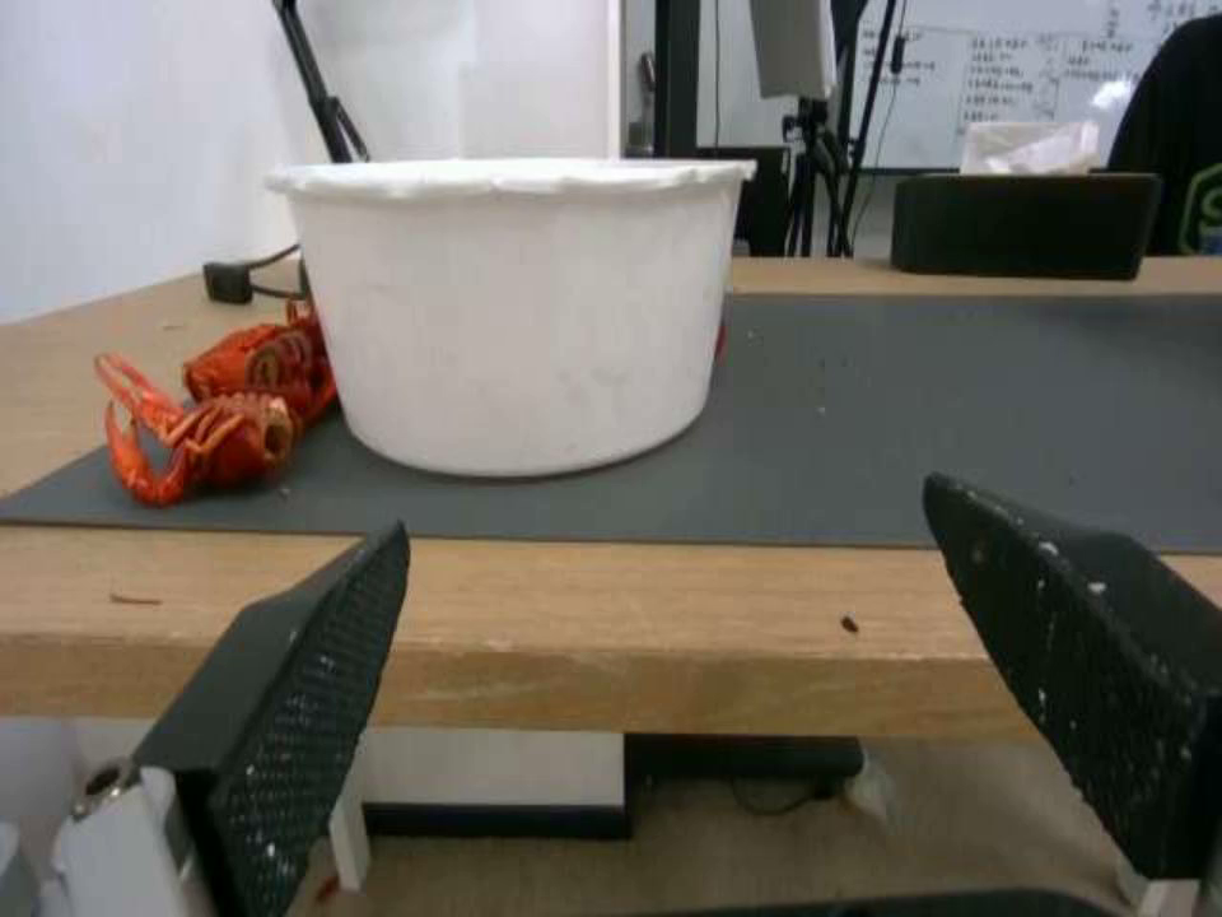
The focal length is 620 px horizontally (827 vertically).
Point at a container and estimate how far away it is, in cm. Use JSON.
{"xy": [519, 310], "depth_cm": 21.8}
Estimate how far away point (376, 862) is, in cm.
101.9
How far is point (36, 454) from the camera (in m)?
0.281
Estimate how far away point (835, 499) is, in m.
0.237
